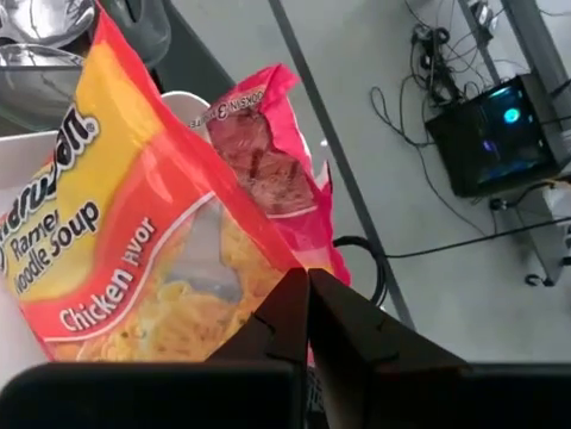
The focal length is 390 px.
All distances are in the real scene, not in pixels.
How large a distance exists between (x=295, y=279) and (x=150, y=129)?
6.2 centimetres

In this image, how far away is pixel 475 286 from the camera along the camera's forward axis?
6.776ft

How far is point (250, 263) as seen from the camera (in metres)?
0.113

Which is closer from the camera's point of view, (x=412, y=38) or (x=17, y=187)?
(x=17, y=187)

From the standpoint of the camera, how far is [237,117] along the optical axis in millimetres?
143

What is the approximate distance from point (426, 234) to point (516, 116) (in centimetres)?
71.0

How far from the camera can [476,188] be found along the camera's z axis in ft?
7.011

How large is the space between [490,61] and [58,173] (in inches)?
103.09

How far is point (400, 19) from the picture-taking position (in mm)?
2250

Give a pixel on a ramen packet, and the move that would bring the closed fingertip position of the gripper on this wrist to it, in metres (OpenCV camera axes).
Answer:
(143, 243), offset (-0.051, -0.010, 0.010)

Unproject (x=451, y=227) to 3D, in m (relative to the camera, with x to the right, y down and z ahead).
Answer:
(0.873, 0.066, 2.062)

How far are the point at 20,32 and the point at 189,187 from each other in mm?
172

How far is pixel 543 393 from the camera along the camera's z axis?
1.41 inches

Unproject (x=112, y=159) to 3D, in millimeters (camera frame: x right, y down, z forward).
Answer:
(-54, -17, 117)

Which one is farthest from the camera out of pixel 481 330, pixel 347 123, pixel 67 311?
pixel 481 330

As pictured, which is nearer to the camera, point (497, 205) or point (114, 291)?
point (114, 291)

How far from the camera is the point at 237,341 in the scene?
6.4cm

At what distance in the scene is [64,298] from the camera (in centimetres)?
13.6
